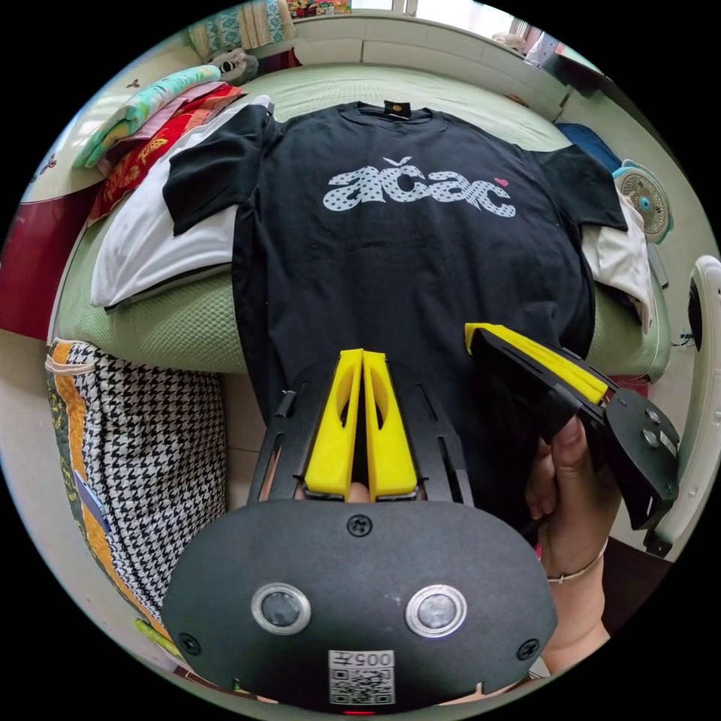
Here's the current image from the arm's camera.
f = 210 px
how far apart pixel (218, 390) and pixel (472, 315)
I need it in inches. Tell me briefly.
approx 29.3 inches
farther from camera: pixel (391, 188) than pixel (218, 390)? True or false?
False
With pixel (378, 281) as zero, what's the depth of pixel (205, 471)? I need it in inches. Tell me briefly.
by 11.4 inches
How long would a straight line from pixel (311, 269) to pixel (312, 339) be? I need it in inches. Tell me briefly.
Just about 3.1 inches.
Quick one: depth of pixel (312, 339)? I need it in inches. Tell me briefly.
Approximately 7.7 inches.
How much distance separates the camera from pixel (311, 269)? I need it in inches. Tell me briefly.
Approximately 8.1 inches.
What is the distance between the camera and pixel (472, 315)? I need it in inches. Tell me briefly.
8.2 inches or so.
